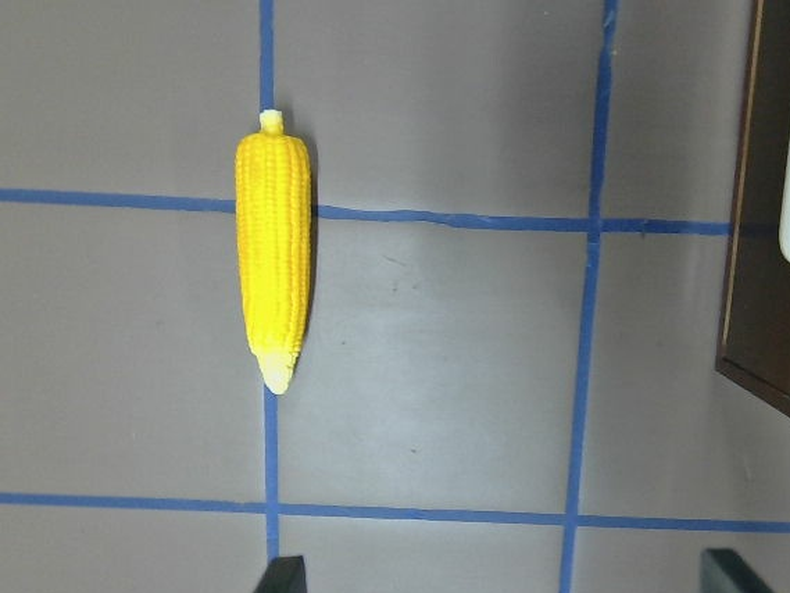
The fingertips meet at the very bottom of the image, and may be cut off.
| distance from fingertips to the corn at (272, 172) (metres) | 0.338 |
